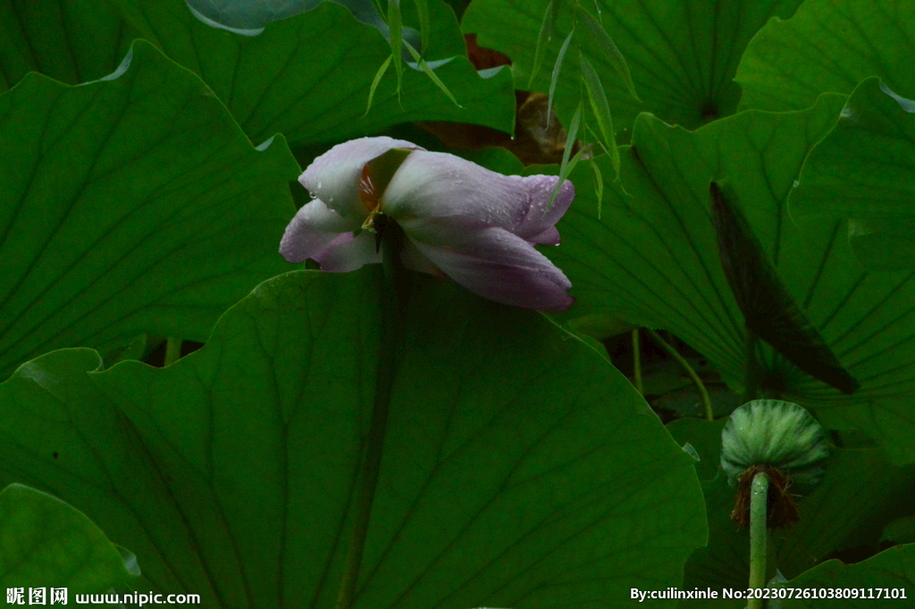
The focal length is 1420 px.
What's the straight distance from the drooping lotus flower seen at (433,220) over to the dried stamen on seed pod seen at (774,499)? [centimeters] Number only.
34.7
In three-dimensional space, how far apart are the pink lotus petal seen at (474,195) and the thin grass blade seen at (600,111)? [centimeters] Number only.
8.3
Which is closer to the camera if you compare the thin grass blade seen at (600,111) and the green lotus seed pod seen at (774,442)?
thin grass blade
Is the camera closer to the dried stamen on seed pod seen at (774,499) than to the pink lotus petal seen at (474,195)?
No.
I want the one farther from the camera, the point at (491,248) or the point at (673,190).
point at (673,190)
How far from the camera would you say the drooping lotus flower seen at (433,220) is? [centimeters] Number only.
79.1
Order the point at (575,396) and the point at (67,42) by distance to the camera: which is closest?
point at (575,396)
